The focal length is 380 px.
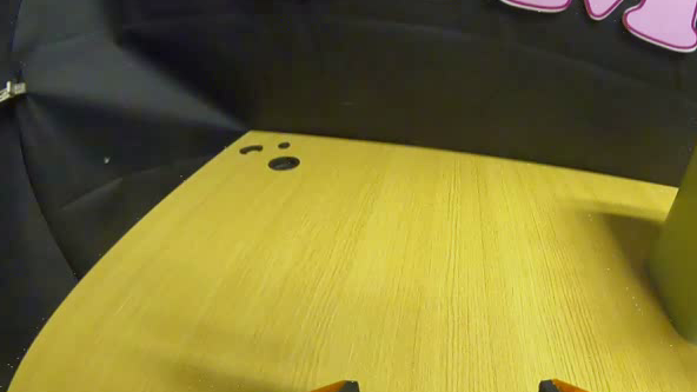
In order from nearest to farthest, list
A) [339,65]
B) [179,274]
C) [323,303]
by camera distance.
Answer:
[323,303], [179,274], [339,65]

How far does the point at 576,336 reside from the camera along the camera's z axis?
0.945 ft

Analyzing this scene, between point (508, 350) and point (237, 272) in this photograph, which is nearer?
point (508, 350)

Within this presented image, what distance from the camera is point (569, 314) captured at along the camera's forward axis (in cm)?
31.6

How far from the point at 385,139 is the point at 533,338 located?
1.566 feet

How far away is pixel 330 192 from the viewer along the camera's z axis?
561mm

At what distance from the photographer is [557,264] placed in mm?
392

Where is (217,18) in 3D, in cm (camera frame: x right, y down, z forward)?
(-24.8, -34.6, 56.6)

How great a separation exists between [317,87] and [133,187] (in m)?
0.445

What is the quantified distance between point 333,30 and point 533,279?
0.503m

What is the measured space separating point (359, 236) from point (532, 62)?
1.292 ft

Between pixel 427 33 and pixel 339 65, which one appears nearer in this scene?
pixel 427 33

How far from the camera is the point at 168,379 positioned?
263mm

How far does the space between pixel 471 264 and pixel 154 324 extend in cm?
35.2

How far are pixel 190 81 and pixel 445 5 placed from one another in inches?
19.03

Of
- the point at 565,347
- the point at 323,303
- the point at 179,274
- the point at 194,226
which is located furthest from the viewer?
the point at 194,226

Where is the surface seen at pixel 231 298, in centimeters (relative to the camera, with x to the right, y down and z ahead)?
(-12.4, 11.3, 35.9)

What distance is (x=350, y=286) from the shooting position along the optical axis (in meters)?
0.377

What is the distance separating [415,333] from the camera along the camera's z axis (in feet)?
1.034

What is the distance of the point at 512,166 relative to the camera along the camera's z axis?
665mm

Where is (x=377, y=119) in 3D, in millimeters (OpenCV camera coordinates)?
(47, -153, 653)

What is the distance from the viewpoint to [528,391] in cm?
24.1

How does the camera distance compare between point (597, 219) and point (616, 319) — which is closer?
point (616, 319)
